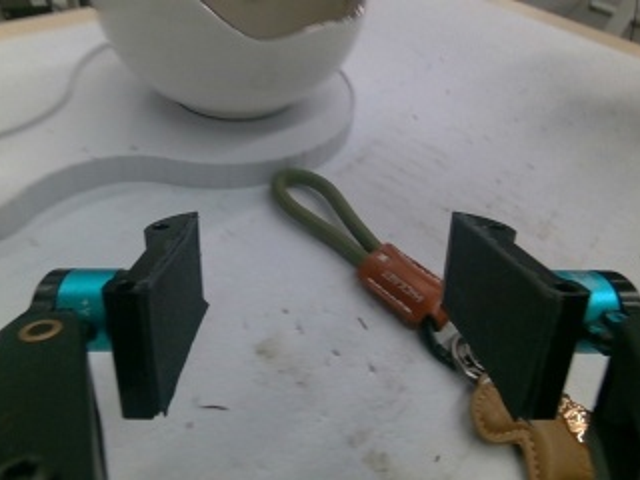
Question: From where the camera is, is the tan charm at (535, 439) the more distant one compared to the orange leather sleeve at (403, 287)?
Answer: no

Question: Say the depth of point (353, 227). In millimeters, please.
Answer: I'd estimate 202 mm.

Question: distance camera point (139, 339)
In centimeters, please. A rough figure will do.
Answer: Point (139, 339) sits about 8 cm away.

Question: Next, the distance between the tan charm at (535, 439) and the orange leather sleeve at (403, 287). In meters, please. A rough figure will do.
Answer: 0.07 m or so.

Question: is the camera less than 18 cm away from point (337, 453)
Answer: yes

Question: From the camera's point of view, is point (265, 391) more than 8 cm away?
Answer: yes

